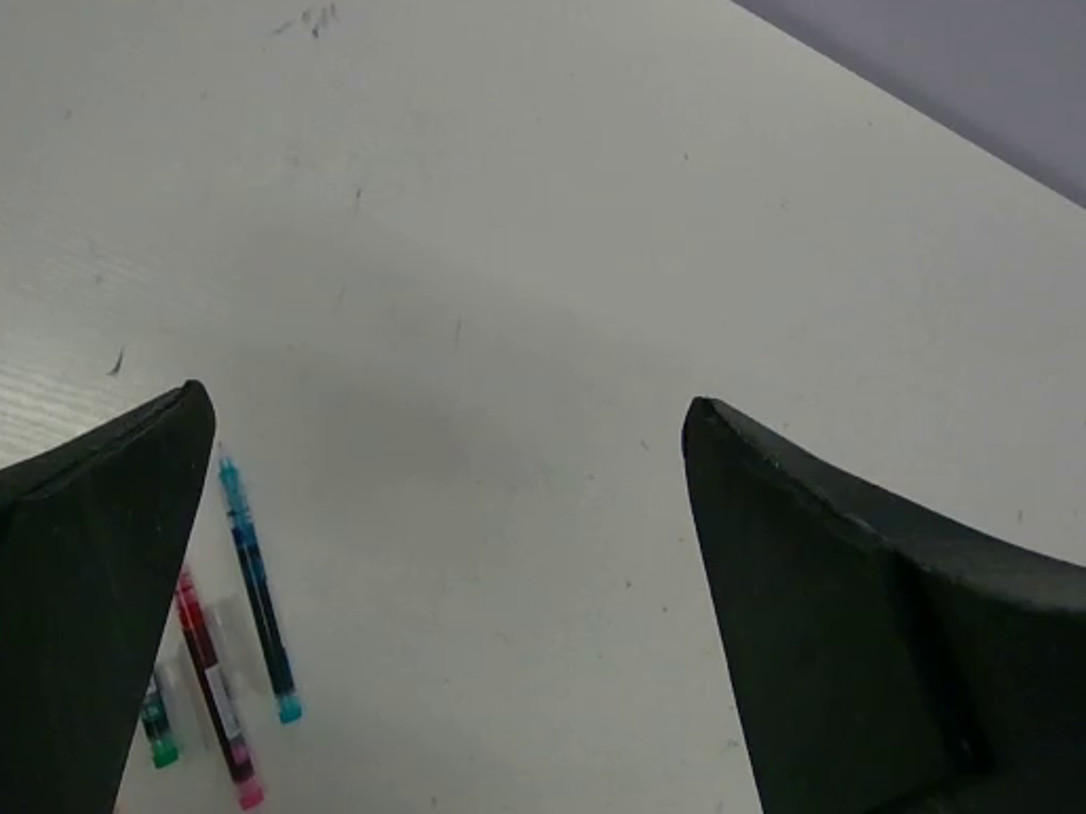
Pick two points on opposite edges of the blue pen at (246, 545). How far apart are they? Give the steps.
Actual size ≈ 12.1 cm
Opposite edges: (221, 447), (292, 719)
Size in the image = √((292 − 221)² + (719 − 447)²) = 281 px
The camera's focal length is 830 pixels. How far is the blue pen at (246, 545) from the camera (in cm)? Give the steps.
Depth = focal length × actual size / size in the image = 830 × 12.1 / 281 = 35.7 cm
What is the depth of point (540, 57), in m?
0.510
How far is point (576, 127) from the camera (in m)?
0.506
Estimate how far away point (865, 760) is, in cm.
8.0
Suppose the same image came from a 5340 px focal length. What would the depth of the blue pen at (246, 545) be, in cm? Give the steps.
Depth = focal length × actual size / size in the image = 5340 × 12.1 / 281 = 229.9 cm
